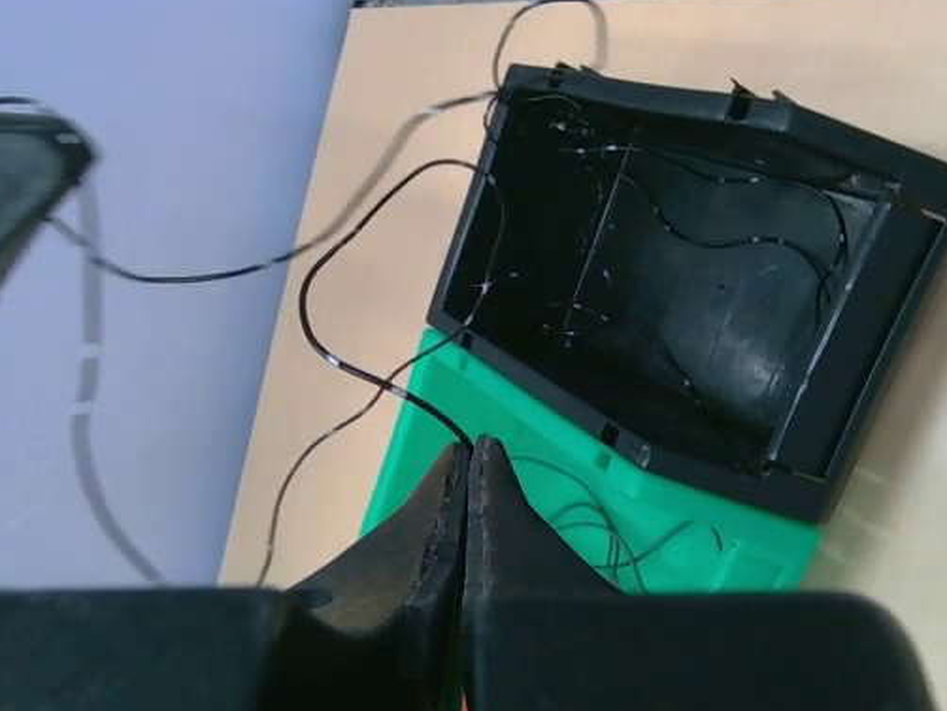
Check whether the width of the black bin is under 7.3 in.
=> yes
